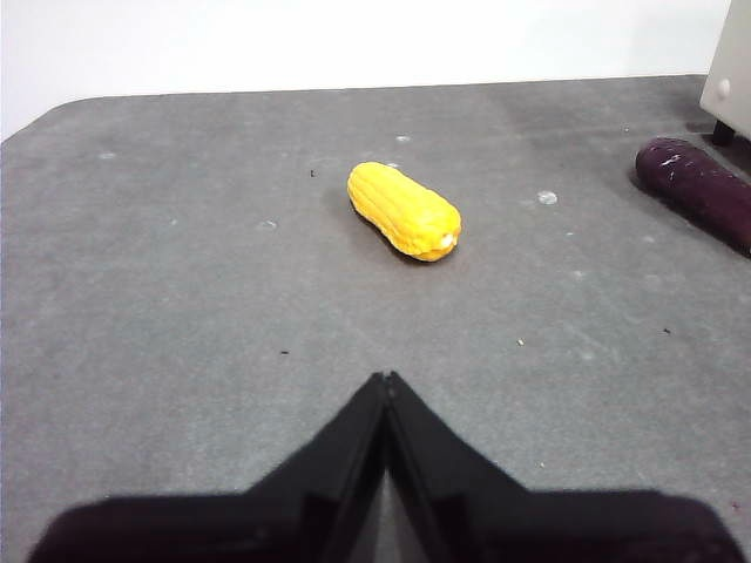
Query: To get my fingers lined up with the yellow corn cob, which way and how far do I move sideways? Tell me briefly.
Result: For the yellow corn cob: 1.2 centimetres to the right.
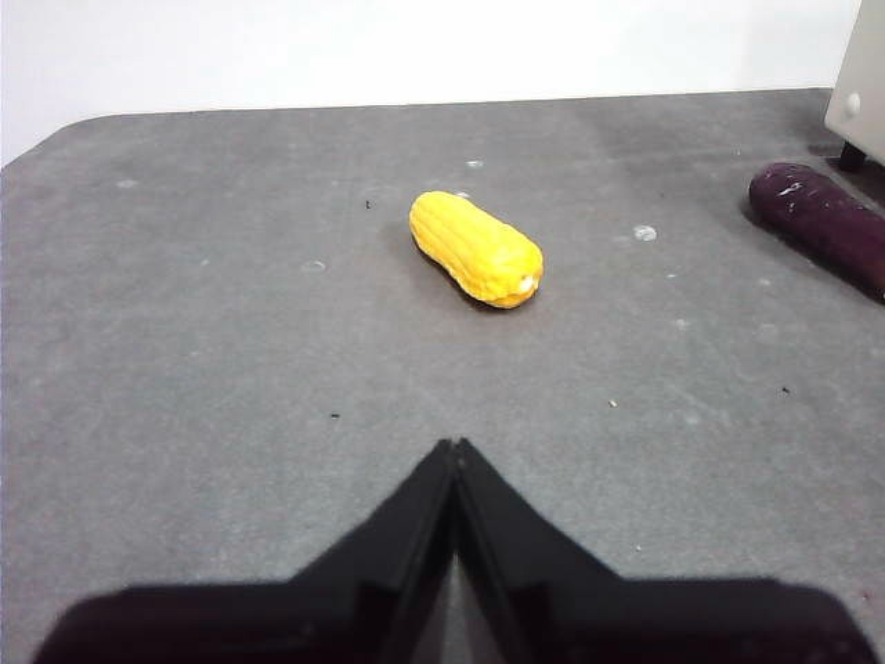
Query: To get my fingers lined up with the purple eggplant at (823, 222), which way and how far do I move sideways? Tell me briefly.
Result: For the purple eggplant at (823, 222): 23.1 centimetres to the right.
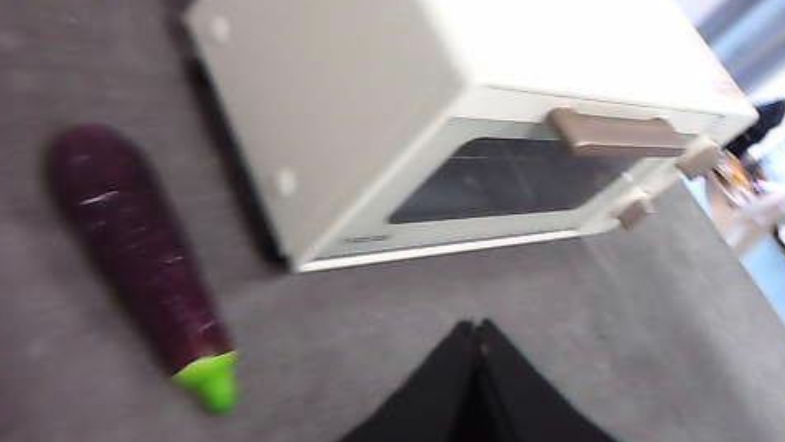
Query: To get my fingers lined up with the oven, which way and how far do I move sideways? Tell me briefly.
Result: For the oven: 2.1 centimetres to the left.
